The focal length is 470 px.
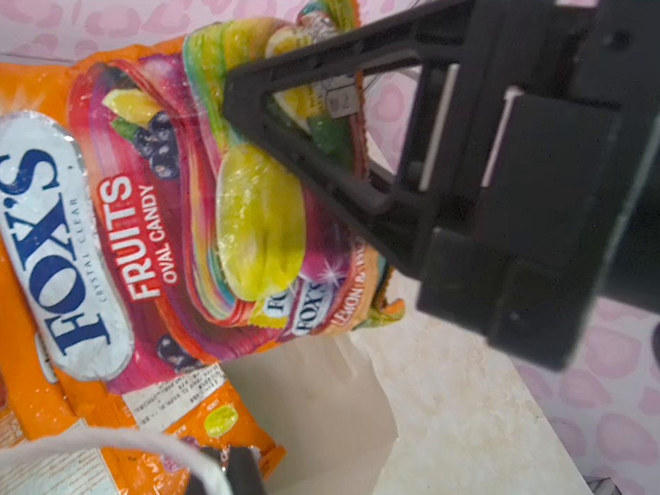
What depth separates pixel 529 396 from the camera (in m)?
0.825

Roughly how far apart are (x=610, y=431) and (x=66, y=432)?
0.861 metres

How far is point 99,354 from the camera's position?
0.524 ft

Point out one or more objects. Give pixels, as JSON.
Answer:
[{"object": "white handle", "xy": [2, 461]}]

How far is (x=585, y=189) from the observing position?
9.1 cm

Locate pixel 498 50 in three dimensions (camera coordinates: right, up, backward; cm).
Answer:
(3.4, 3.9, -10.8)

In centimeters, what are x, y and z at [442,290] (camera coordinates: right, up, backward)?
(2.3, -0.8, -11.2)

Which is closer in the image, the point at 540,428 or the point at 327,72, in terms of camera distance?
the point at 327,72

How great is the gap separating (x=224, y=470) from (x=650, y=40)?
0.095 m

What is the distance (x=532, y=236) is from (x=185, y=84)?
10.9cm

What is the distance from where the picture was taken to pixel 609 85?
8.7 centimetres

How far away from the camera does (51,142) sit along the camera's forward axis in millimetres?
134

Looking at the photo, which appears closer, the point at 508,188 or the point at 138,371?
the point at 508,188

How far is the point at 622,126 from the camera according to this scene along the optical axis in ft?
0.289

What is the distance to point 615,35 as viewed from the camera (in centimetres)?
8.5

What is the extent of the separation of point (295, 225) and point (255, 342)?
44mm

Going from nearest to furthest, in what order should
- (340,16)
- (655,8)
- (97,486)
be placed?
(655,8) → (340,16) → (97,486)

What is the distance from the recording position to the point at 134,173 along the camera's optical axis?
144mm
